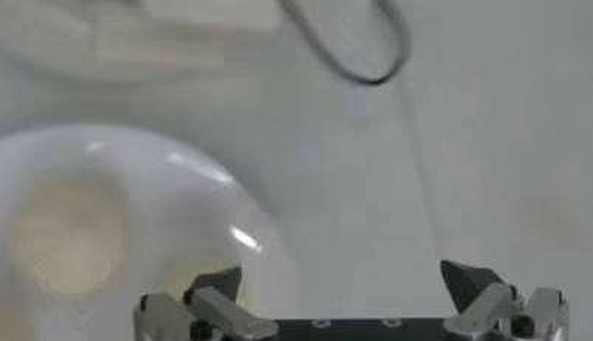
how far the spot at pixel [470, 230] from the spot at pixel [464, 141]
Options: 218 mm | 103 mm
Answer: 103 mm
Camera-to-spot at pixel [221, 150] range?
Options: 117 mm | 458 mm | 232 mm
Answer: 458 mm
At what distance from the camera does the spot at pixel [464, 141] appear?
Options: 551 mm | 879 mm | 1401 mm
Answer: 551 mm
Say which is more distant from the camera: the spot at pixel [52, 174] or the spot at pixel [430, 255].
Options: the spot at pixel [52, 174] | the spot at pixel [430, 255]
Answer: the spot at pixel [430, 255]
Camera-to-spot at pixel [470, 230] range?
Options: 554 mm | 1314 mm | 853 mm
Answer: 554 mm
